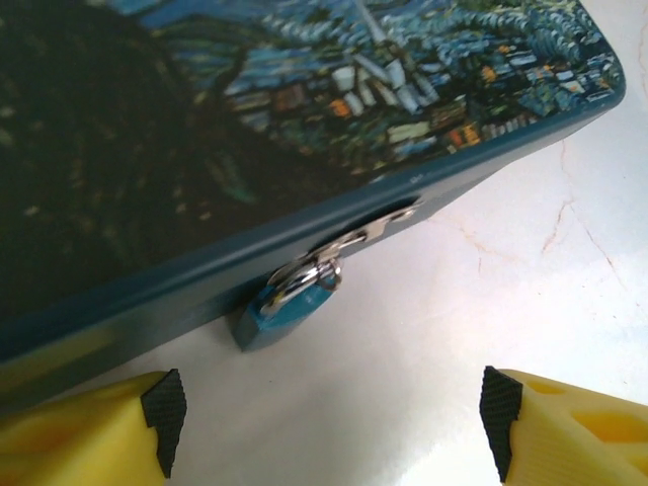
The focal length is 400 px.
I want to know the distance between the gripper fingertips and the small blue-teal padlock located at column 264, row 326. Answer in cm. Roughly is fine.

approximately 2 cm

